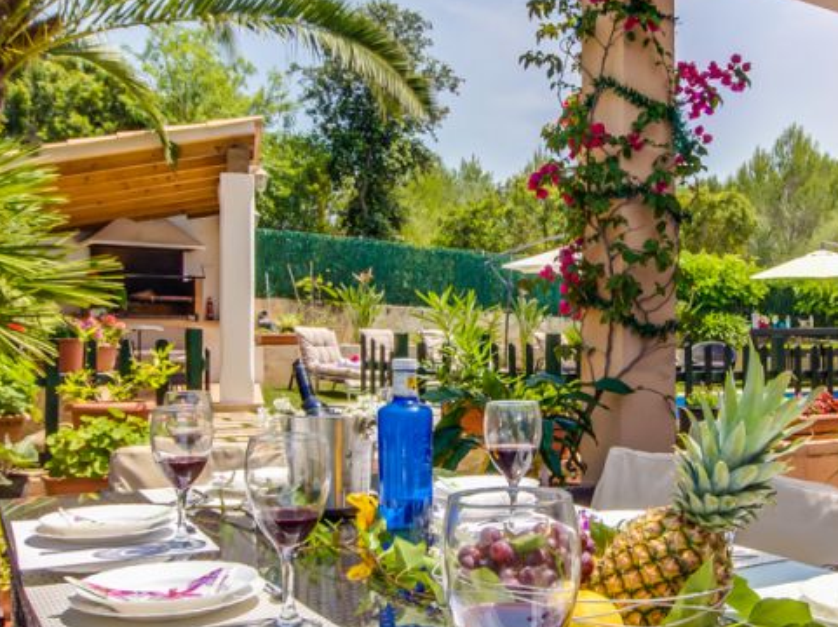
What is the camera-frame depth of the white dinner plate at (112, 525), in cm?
212.5
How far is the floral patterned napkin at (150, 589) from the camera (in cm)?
159.0
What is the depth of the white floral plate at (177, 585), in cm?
162.3
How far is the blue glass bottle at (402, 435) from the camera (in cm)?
179.8
